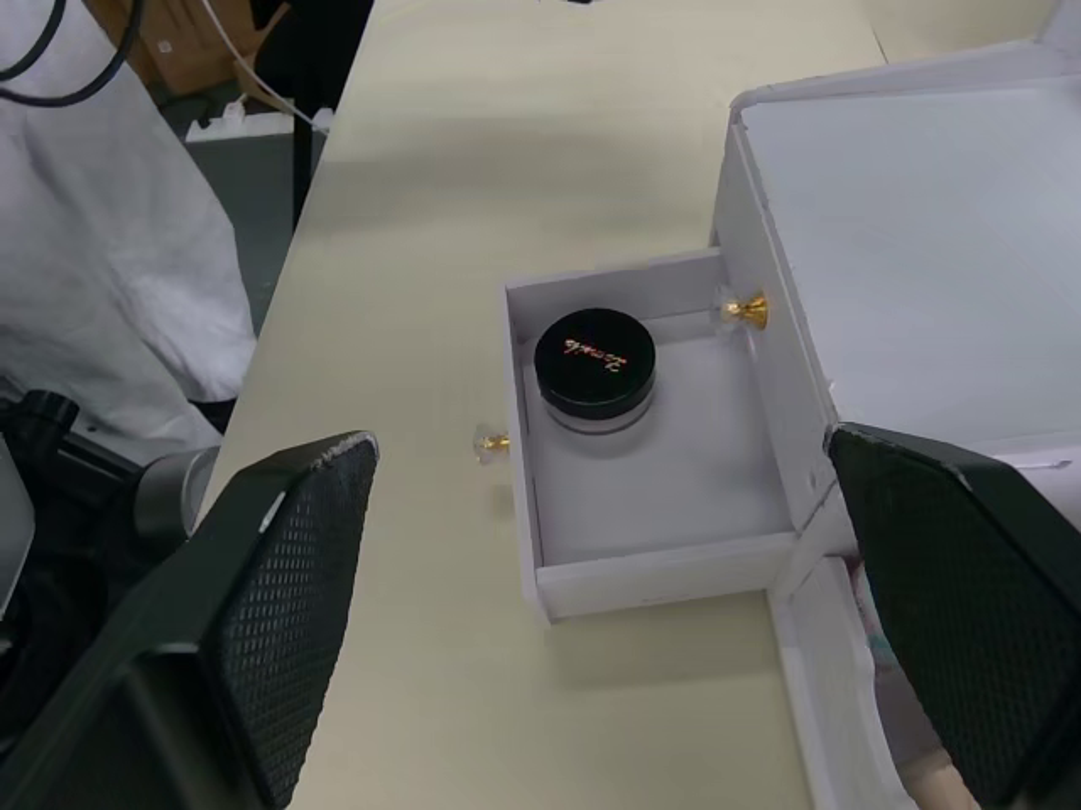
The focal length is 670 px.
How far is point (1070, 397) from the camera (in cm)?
17.4
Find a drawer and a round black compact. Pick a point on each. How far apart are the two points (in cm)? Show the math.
Drawer: pixel (666, 510), depth ≈ 27.5 cm
Round black compact: pixel (595, 358), depth ≈ 27.8 cm
Difference in the image plane ≈ 7.0 cm
Depth difference = 27.8 - 27.5 = 0.3 cm
Total distance = √(difference in the image plane² + depth difference²) = √(7.0² + 0.3²) = 7.0 cm
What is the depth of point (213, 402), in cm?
105.5
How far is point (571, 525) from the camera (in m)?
0.279
